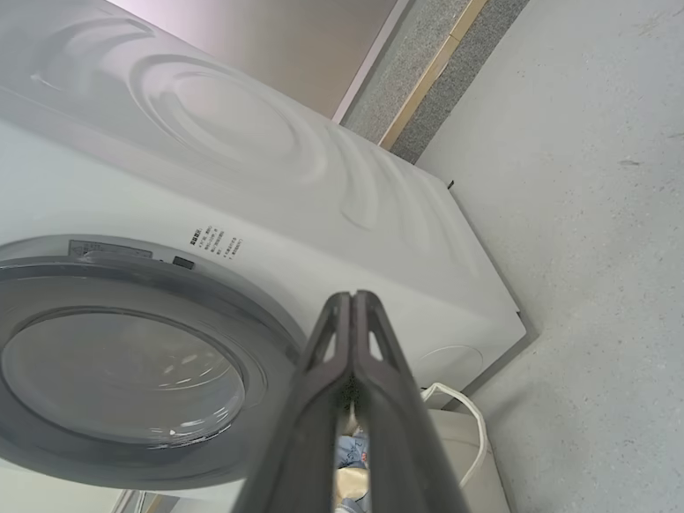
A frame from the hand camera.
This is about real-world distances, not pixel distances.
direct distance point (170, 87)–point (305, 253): 29.2 cm
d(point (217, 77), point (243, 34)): 63.9 cm
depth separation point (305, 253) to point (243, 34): 71.9 cm
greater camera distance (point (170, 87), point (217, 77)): point (217, 77)
